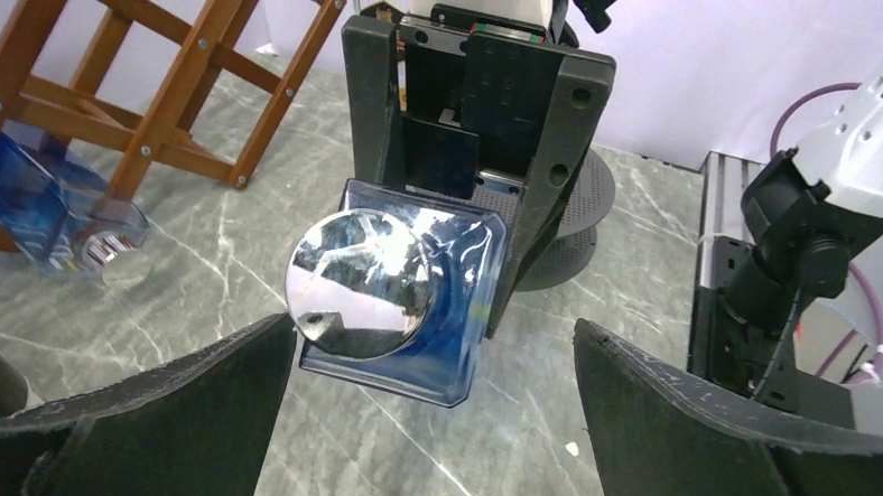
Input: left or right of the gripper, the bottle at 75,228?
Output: left
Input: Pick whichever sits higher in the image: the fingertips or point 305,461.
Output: the fingertips
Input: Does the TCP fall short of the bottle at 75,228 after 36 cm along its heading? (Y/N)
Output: N
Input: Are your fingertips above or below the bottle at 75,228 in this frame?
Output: below
